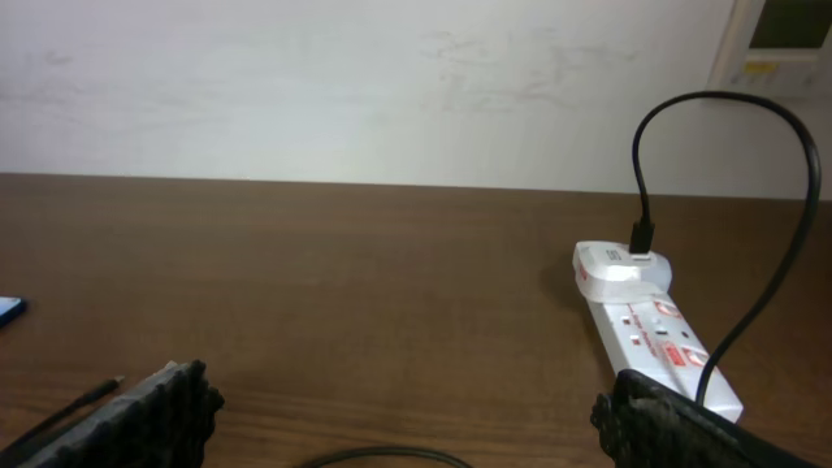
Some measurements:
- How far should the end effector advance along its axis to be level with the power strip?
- About 17.5 cm
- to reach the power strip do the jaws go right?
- Yes
